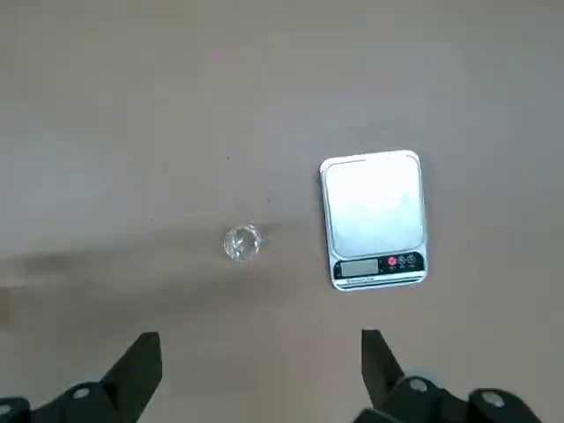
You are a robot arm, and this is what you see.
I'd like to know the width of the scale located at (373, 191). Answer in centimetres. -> around 14.4cm
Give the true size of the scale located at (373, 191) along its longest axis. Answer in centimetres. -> around 20.2cm
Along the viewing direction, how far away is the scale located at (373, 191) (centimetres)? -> around 49.5cm
